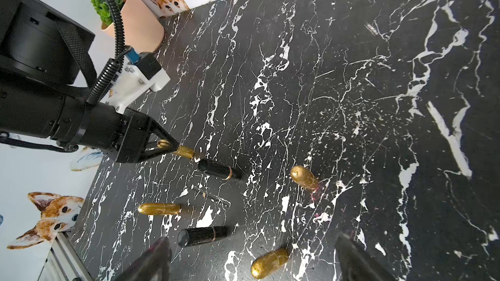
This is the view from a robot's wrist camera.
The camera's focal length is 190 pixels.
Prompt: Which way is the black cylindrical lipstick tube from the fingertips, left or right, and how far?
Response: Left by 0.069 m.

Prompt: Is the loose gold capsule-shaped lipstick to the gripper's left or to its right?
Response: Right.

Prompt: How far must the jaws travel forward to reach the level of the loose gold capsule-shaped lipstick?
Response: 0.057 m.

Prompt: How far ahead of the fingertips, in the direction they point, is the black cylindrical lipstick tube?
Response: 0.101 m.

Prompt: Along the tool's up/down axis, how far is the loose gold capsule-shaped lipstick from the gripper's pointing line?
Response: Down by 0.106 m.

